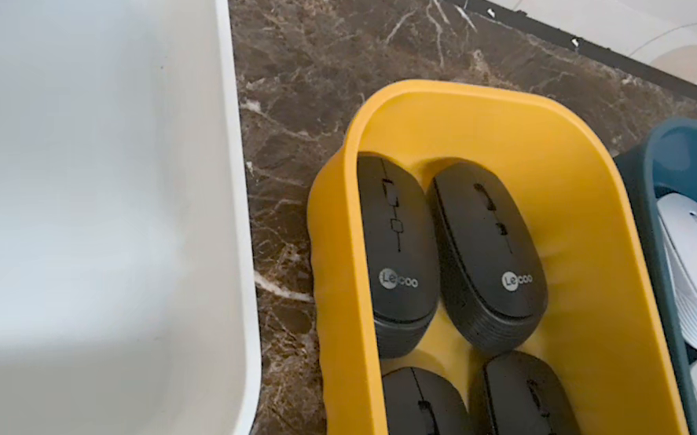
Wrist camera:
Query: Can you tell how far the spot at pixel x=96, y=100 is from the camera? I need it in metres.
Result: It's roughly 0.24 m from the lens.
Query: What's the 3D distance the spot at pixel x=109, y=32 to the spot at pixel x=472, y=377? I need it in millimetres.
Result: approx 256 mm
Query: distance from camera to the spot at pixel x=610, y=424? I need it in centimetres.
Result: About 30 cm.
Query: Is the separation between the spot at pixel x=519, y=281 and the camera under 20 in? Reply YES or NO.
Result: YES
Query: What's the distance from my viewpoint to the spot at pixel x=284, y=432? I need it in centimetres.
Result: It's 25 cm away.
